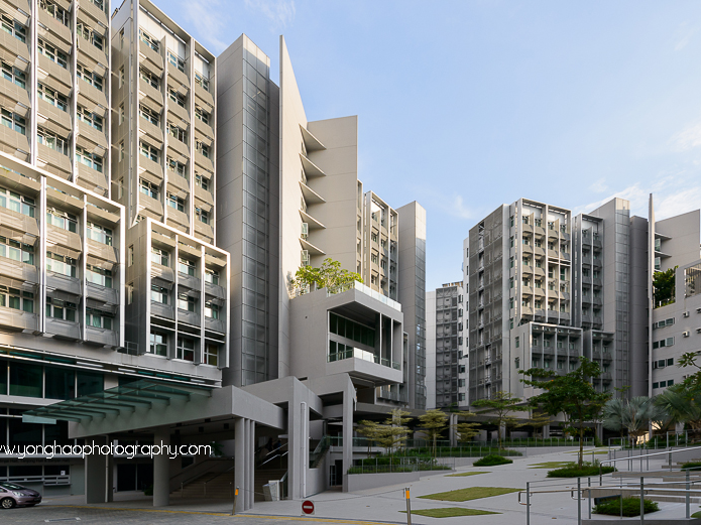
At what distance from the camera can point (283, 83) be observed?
203 ft

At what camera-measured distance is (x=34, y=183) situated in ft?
144

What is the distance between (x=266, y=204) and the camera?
62.3m

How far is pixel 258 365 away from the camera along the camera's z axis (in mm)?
58631

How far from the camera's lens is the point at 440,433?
67003 millimetres

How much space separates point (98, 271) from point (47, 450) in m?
13.7

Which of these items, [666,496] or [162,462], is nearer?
[666,496]

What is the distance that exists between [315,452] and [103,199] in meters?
26.1

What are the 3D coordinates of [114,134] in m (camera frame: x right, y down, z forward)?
(-21.41, -11.61, 56.67)

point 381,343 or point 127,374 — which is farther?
point 381,343

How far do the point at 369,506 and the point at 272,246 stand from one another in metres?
37.3

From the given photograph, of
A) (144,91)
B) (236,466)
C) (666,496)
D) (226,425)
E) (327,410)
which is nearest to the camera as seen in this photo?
(666,496)

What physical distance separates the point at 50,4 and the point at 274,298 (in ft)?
103

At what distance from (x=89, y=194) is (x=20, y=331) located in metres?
11.8

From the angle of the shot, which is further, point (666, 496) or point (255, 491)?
point (255, 491)

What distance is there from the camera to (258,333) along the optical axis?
59.3 m

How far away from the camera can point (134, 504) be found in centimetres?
3292

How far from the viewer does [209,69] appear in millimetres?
63711

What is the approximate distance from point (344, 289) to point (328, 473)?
1923 cm

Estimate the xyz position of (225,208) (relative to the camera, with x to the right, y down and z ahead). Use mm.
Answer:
(-12241, -5326, 61313)

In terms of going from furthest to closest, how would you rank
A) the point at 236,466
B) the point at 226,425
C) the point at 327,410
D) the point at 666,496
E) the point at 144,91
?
the point at 144,91, the point at 327,410, the point at 226,425, the point at 236,466, the point at 666,496

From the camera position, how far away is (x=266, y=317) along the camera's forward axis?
60.2 metres

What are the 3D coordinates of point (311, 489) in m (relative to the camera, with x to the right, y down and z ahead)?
(-2.25, 12.93, 35.84)
